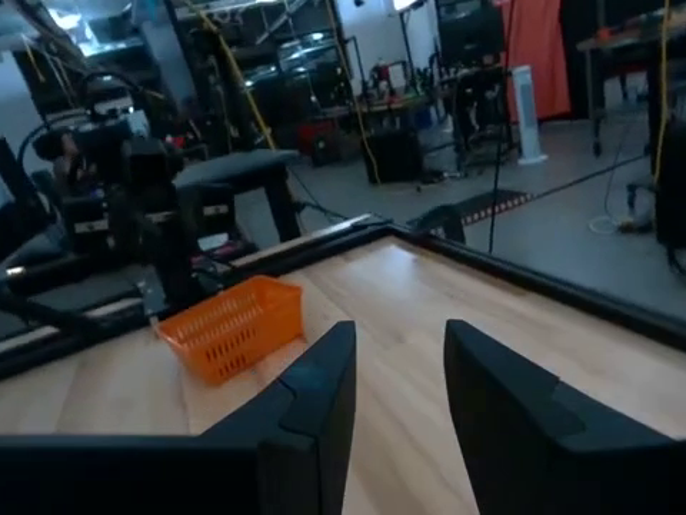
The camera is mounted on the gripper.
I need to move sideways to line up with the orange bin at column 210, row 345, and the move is 0.16 m to the left.
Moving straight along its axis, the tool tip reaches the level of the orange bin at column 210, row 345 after 0.32 m.
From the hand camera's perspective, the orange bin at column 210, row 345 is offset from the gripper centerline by 0.20 m down.
